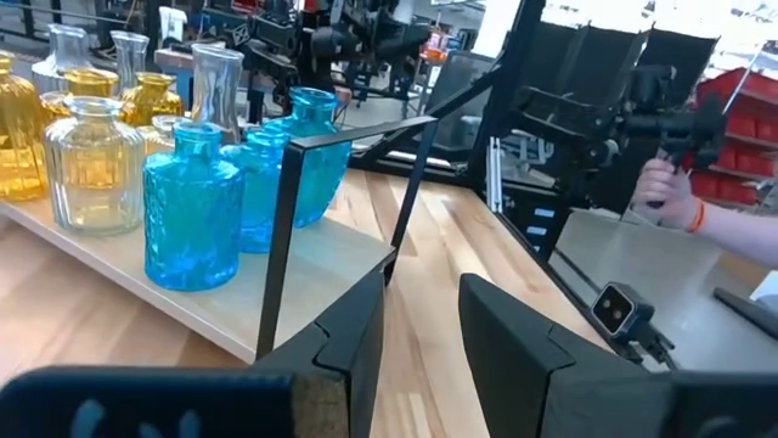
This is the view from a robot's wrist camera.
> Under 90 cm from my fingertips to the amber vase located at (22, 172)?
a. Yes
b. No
a
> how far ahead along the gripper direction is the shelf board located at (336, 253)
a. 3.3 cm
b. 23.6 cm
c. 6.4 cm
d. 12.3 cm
b
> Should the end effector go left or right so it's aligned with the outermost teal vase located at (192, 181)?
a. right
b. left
b
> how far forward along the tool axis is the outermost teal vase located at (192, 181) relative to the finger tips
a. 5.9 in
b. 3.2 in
a
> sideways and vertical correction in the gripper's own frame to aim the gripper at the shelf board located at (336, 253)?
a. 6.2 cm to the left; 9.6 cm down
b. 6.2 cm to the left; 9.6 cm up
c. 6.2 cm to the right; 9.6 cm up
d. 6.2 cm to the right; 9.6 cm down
a
